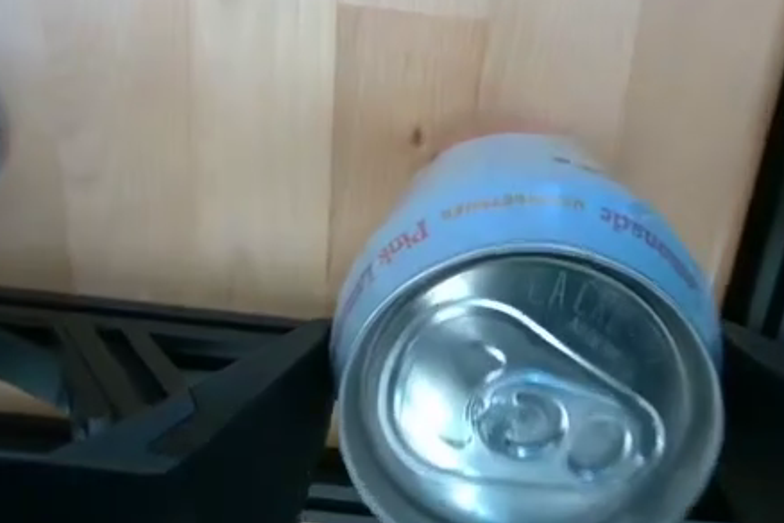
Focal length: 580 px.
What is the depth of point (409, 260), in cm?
8.4
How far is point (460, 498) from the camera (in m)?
0.089
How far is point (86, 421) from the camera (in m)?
0.151
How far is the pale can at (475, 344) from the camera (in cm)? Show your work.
Physical size: about 5.8 cm
Edges: (332, 344), (720, 344)
Size in the image = 720 - 332 = 388 px
Depth = focal length * physical size / size in the image = 580 * 5.8 / 388 = 8.7 cm
